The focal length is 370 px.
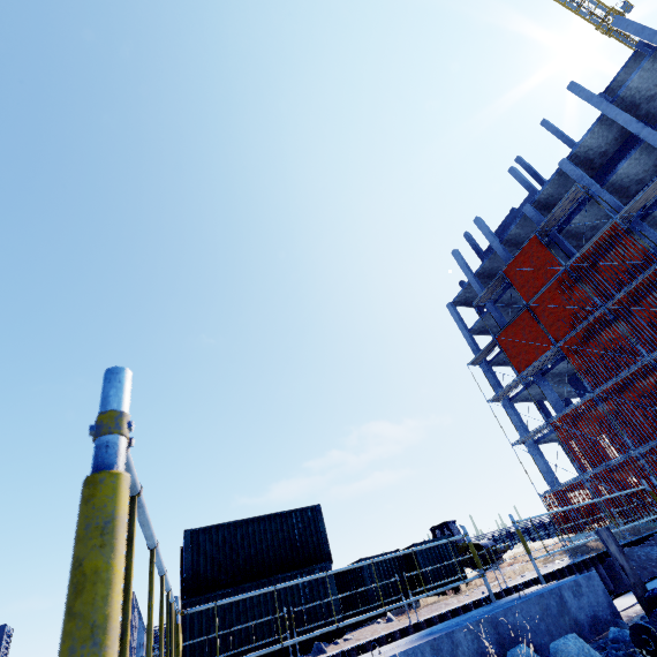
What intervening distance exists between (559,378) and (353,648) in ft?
92.4

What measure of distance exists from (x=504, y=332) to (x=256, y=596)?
25990 millimetres

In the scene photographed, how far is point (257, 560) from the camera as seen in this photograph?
15435 mm

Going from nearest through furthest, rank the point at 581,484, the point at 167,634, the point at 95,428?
the point at 95,428, the point at 167,634, the point at 581,484

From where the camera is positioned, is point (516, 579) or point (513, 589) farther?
point (516, 579)

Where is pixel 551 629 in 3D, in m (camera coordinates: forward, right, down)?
(3.61, 2.30, 3.11)

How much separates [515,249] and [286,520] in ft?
103

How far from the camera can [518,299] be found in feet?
112

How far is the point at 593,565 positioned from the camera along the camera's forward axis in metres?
14.7

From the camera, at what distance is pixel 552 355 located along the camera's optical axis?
2725 cm

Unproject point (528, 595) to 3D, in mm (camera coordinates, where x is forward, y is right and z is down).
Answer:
(4011, 2277, 3039)

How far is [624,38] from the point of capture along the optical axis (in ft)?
150

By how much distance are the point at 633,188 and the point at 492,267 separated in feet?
39.9

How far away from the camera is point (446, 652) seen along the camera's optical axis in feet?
10.5

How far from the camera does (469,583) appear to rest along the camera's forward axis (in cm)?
1721

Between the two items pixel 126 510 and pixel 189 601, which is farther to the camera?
pixel 189 601

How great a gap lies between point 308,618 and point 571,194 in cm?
3002

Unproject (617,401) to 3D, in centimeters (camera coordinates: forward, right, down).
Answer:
(2223, 1805, 461)

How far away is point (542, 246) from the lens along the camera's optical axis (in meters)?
27.5

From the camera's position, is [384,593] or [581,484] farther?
[581,484]

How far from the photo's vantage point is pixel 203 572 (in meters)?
14.7

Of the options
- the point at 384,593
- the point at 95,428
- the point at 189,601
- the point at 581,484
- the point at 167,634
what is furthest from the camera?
the point at 581,484

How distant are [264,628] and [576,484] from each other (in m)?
24.7
